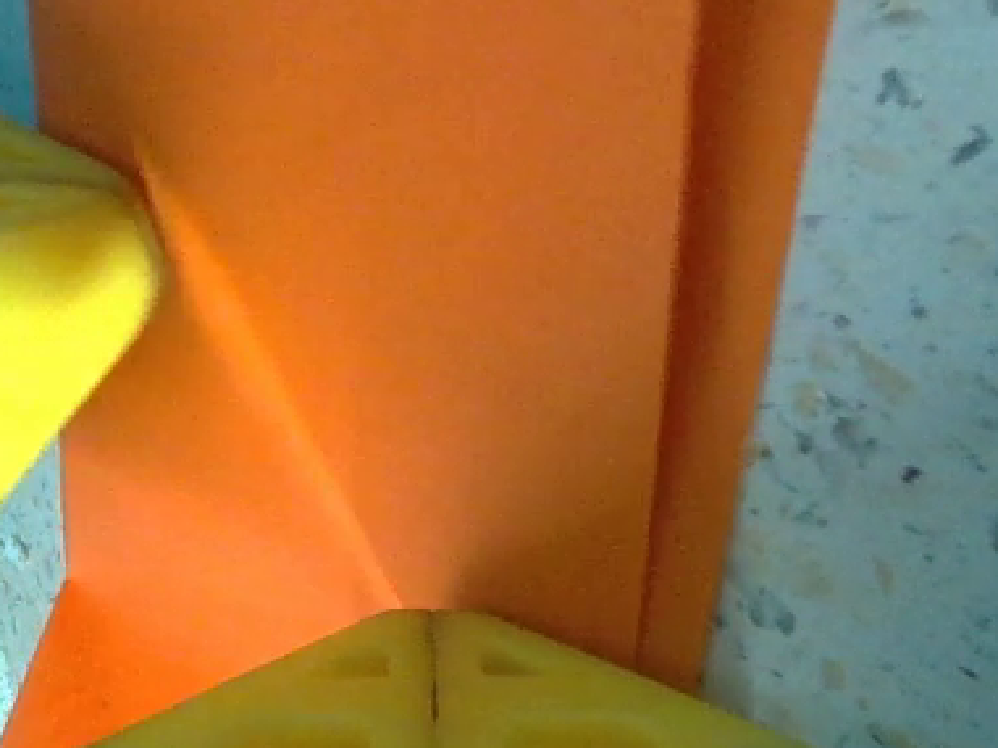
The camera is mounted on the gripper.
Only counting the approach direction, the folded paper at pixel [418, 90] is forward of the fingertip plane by 0.7 in.
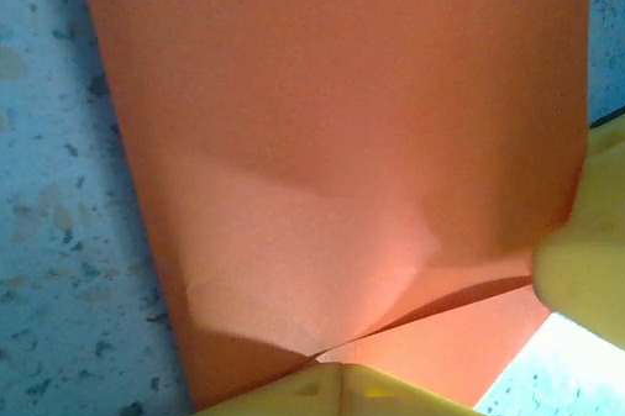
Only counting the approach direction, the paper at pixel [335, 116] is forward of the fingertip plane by 0.4 in.
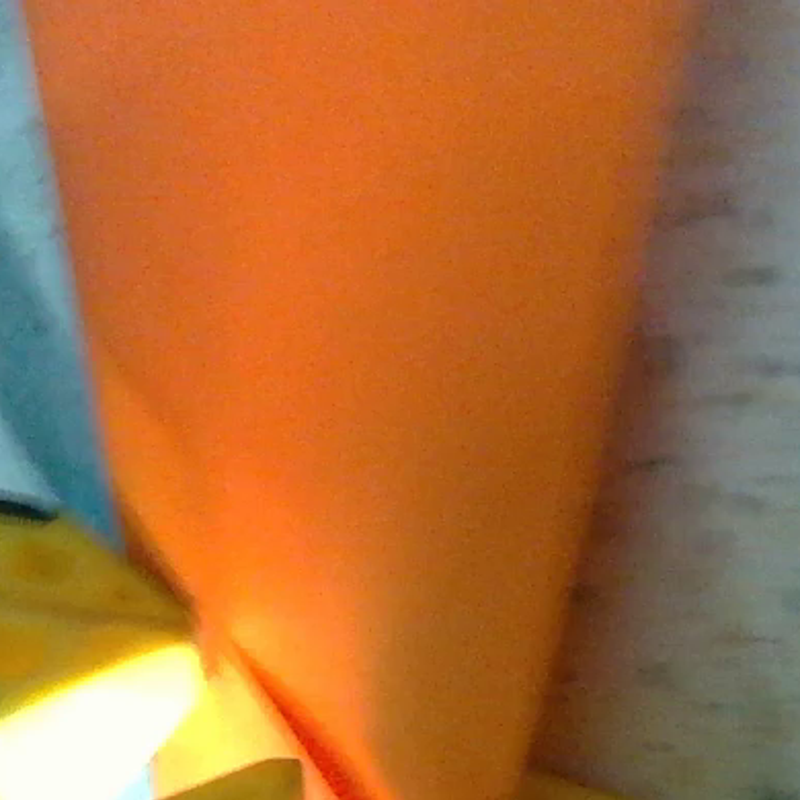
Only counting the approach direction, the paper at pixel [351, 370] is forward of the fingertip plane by 0.8 in.
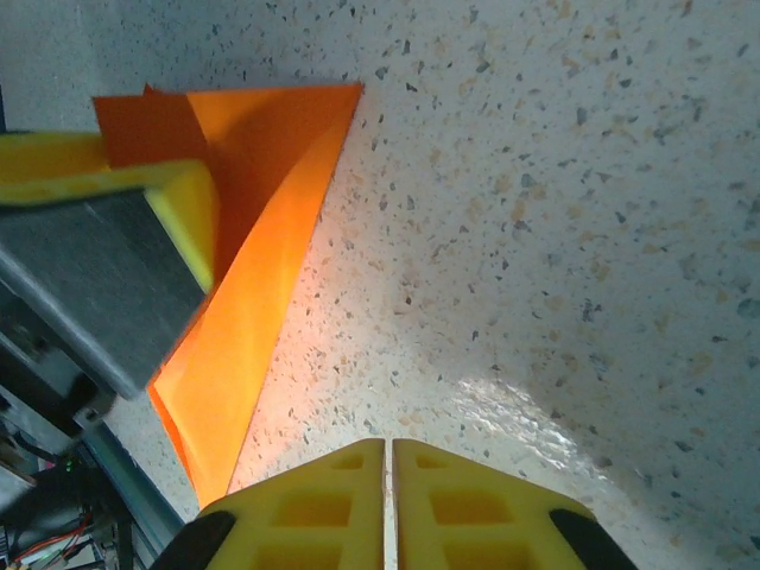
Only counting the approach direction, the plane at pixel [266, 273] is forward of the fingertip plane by 3.2 in.
